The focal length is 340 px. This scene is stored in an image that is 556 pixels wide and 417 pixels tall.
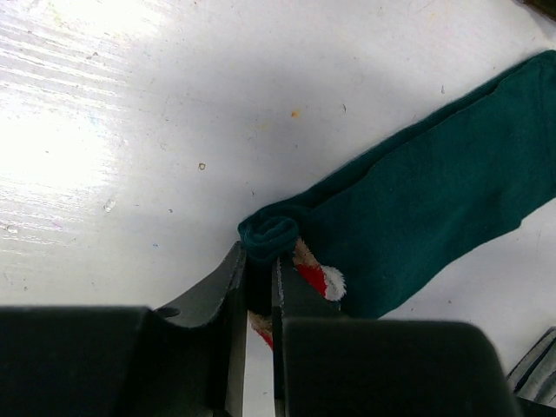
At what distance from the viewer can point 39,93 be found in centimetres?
11.3

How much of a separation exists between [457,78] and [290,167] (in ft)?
0.29

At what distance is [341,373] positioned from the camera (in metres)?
0.03

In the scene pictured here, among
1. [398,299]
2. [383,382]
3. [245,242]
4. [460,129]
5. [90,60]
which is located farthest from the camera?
[398,299]

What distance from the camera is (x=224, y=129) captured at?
0.442ft

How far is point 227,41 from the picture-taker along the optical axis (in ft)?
0.40

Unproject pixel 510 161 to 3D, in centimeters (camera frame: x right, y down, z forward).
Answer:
(12.1, -2.6, 17.4)

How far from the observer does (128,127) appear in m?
0.12

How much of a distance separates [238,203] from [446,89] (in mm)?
108

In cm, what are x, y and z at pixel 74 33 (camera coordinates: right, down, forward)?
(-6.6, -5.8, 10.9)

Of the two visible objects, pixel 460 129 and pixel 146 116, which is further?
pixel 460 129

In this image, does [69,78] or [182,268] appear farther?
[182,268]

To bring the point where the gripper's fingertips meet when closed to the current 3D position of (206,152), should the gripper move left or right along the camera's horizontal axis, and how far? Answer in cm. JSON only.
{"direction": "left", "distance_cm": 2.2}

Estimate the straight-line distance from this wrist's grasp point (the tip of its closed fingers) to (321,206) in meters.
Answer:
0.03

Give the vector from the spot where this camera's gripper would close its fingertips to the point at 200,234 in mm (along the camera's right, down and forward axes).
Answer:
(-28, -7, 0)

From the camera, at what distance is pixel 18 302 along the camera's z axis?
13.9cm

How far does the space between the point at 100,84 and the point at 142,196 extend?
0.04 m

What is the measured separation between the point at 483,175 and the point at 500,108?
33 millimetres

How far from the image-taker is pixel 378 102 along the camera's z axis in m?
0.15

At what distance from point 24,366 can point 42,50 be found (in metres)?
0.12

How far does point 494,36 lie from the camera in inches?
5.92

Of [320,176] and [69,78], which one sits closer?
[69,78]

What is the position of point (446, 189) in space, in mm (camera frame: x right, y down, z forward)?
(85, -10, 169)

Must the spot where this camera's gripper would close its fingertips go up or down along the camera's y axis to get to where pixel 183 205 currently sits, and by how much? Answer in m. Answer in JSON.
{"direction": "up", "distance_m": 0.020}

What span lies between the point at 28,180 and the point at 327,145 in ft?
0.39

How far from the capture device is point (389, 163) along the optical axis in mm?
157

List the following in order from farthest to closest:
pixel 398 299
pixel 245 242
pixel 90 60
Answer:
1. pixel 398 299
2. pixel 245 242
3. pixel 90 60
